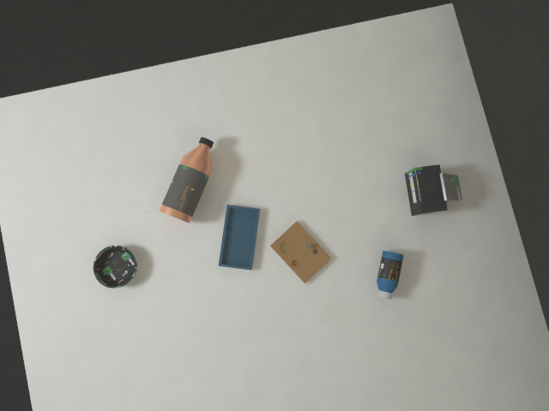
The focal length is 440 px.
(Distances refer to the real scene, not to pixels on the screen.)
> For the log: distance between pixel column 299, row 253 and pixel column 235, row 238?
0.14 metres
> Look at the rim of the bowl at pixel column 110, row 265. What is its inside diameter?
0.08 metres
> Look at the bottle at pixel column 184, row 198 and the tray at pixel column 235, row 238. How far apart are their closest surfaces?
0.06 metres
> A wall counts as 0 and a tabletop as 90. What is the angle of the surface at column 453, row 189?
43°
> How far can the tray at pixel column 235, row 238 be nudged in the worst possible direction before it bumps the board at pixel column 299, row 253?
0.03 metres
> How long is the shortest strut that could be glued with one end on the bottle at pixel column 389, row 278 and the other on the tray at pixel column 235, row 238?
0.27 metres
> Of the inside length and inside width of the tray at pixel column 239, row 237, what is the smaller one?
0.06 metres
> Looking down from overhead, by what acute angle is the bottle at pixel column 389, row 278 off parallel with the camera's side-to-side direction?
77°
